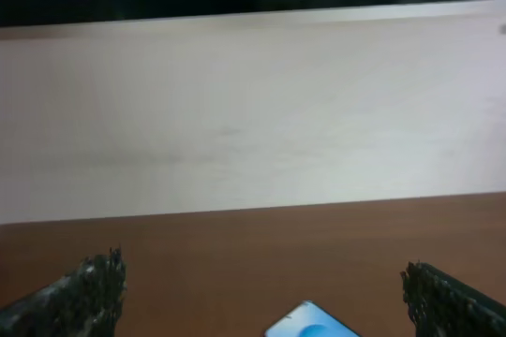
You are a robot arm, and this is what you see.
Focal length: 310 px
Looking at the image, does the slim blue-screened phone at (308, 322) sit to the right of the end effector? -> yep
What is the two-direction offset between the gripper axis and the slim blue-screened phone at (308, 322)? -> right: 1.7 inches, then down: 9.3 inches
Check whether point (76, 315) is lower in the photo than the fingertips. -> yep
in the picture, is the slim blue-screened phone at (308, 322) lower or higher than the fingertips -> lower
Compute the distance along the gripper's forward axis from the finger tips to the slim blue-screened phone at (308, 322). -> 6.4 inches
